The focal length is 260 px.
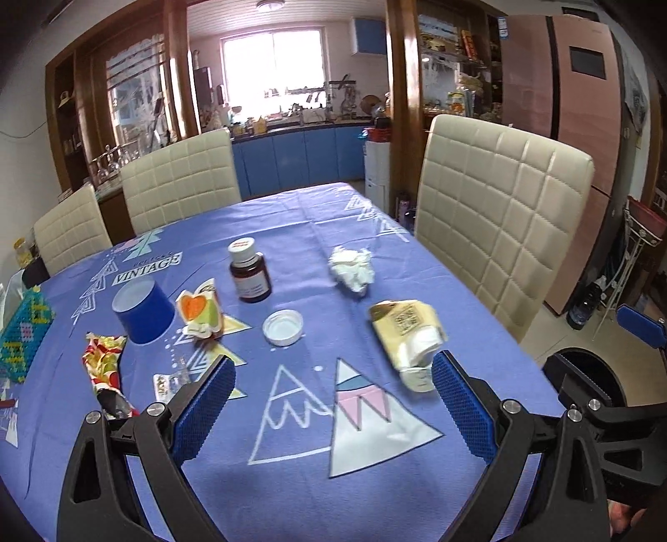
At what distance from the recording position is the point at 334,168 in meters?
3.019

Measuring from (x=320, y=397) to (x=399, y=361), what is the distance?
72 mm

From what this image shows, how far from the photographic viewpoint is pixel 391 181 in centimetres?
197.3

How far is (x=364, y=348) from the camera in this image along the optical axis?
0.236 metres

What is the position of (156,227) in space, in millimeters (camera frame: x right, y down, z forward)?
(-575, -184, 675)

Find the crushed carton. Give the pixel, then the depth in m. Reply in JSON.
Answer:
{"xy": [407, 338], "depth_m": 0.207}

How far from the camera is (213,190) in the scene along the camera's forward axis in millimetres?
674

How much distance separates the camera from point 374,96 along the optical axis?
290.0 cm

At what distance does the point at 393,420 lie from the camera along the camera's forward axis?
0.176m

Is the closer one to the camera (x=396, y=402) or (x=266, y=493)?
(x=266, y=493)

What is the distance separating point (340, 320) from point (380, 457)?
145 mm

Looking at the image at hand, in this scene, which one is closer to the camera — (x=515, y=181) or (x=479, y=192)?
(x=515, y=181)

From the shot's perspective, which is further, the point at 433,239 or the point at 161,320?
the point at 433,239

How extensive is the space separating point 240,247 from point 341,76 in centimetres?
365.6

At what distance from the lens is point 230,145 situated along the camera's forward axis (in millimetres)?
629

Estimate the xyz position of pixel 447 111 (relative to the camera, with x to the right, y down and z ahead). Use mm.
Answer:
(774, -1171, 1325)

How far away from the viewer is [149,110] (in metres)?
1.081

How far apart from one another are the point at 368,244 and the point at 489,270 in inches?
10.16
